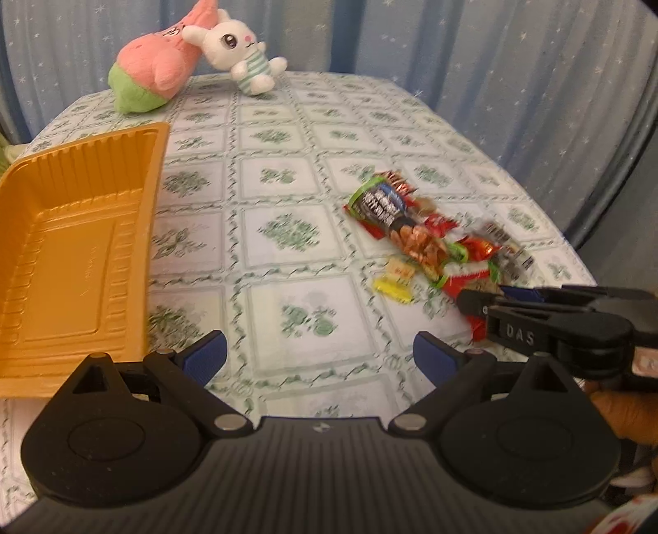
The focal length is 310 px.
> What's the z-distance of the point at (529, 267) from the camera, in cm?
25.5 cm.
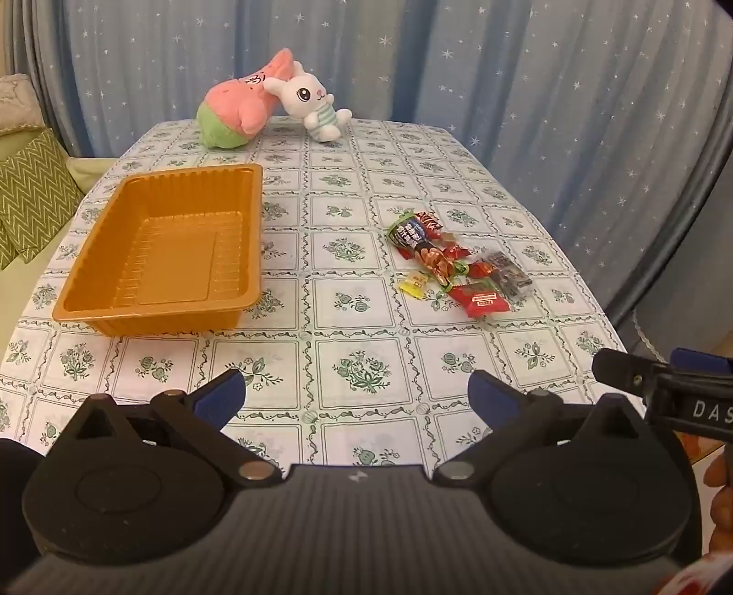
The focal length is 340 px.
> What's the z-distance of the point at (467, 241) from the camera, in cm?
48.6 cm.
